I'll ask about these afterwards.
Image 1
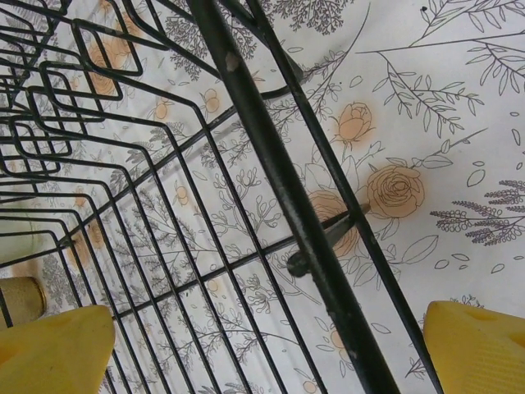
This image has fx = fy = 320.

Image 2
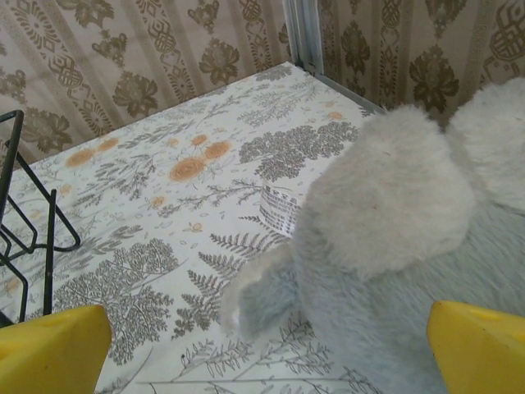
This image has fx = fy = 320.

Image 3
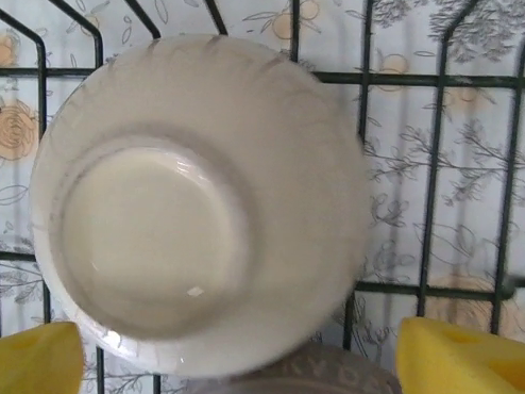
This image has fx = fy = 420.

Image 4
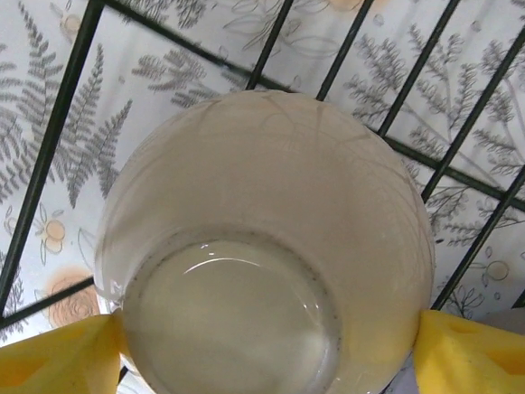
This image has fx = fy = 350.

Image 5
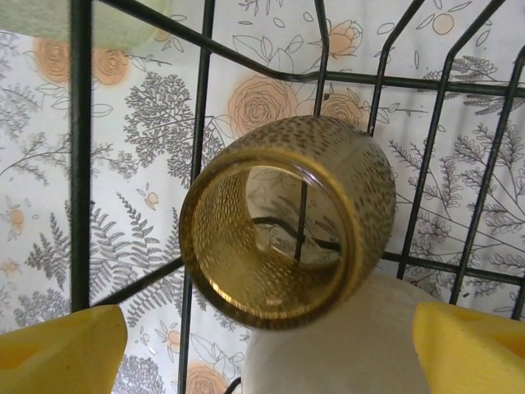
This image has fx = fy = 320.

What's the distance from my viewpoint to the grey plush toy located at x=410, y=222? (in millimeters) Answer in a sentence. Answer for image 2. The camera's distance to the grey plush toy located at x=410, y=222 comes out to 114 mm.
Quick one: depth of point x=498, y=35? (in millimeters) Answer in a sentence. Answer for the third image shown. Relative to the camera, point x=498, y=35 sits at a depth of 163 mm.
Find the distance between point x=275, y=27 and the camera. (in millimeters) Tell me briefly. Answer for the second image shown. Looking through the camera, point x=275, y=27 is about 520 mm away.
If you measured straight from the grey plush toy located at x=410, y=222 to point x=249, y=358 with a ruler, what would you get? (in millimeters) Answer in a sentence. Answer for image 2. As the crow flies, the grey plush toy located at x=410, y=222 to point x=249, y=358 is 139 mm.
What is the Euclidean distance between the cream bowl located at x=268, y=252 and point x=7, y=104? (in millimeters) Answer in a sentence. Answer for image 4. The vector from the cream bowl located at x=268, y=252 to point x=7, y=104 has a length of 170 mm.
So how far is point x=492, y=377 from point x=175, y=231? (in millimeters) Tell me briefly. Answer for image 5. The Euclidean distance from point x=492, y=377 to point x=175, y=231 measures 180 mm.
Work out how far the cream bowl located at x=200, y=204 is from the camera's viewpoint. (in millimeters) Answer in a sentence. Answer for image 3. Looking through the camera, the cream bowl located at x=200, y=204 is about 92 mm away.
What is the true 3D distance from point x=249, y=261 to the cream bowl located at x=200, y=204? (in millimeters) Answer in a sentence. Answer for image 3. The straight-line distance between point x=249, y=261 and the cream bowl located at x=200, y=204 is 18 mm.
